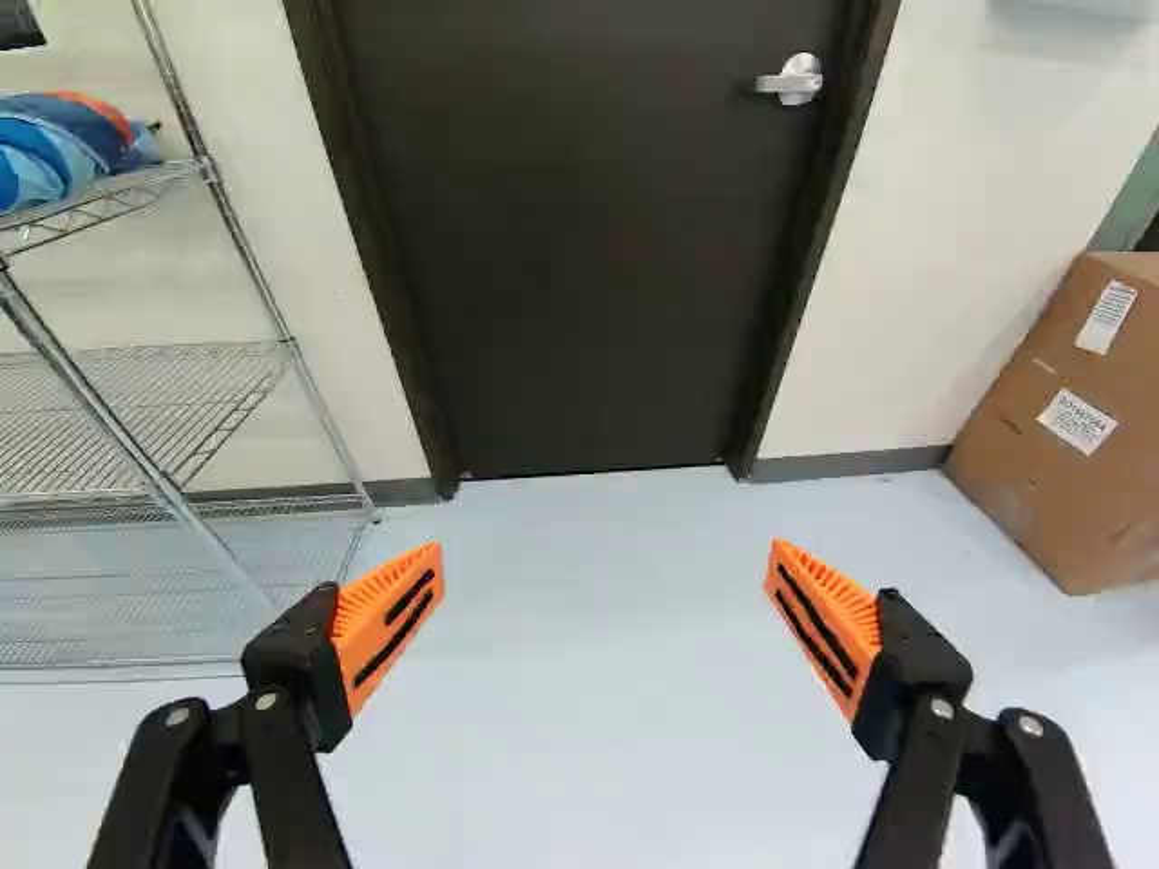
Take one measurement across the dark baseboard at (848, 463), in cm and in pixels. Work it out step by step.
Real size ≈ 65.6 cm
Opposite edges: (749, 472), (946, 456)
Size in pixels = √((946 − 749)² + (472 − 456)²) = 198 px
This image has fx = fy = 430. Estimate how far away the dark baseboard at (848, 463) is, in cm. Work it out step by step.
Distance from the camera = focal length × real size ÷ size in pixels = 430 × 65.6 ÷ 198 = 142.5 cm
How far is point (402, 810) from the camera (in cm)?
73.1
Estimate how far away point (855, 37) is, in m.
0.737
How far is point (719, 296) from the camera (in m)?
1.064
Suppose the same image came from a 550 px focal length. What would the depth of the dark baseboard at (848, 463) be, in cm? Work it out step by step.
Distance from the camera = focal length × real size ÷ size in pixels = 550 × 65.6 ÷ 198 = 182.2 cm
